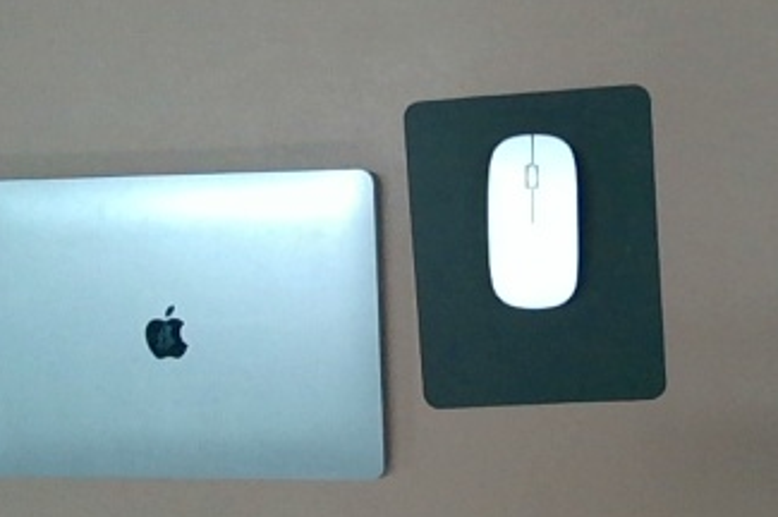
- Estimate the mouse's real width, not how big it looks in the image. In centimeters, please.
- Approximately 5.8 cm
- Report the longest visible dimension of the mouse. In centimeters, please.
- Approximately 11.4 cm
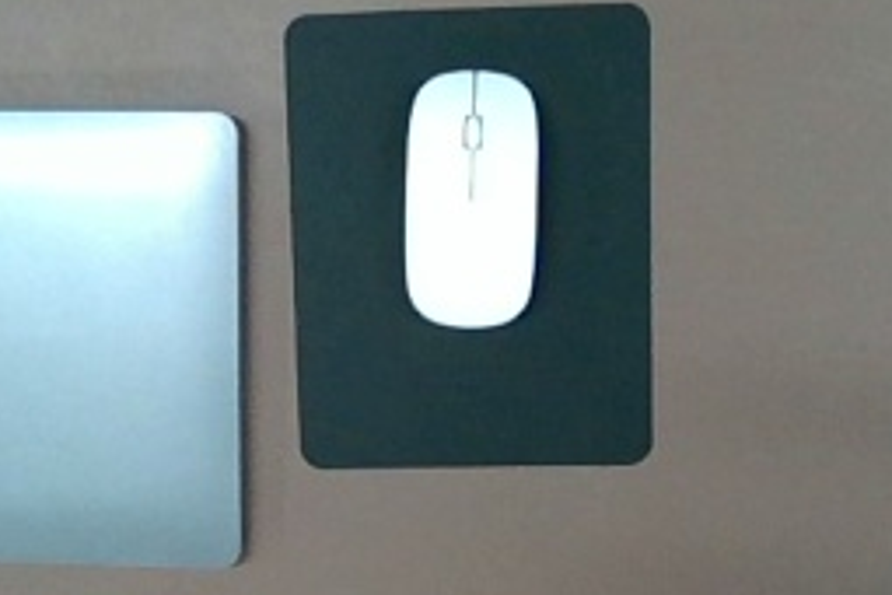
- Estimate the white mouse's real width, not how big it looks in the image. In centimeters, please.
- Approximately 5.8 cm
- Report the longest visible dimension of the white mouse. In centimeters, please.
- Approximately 11.3 cm
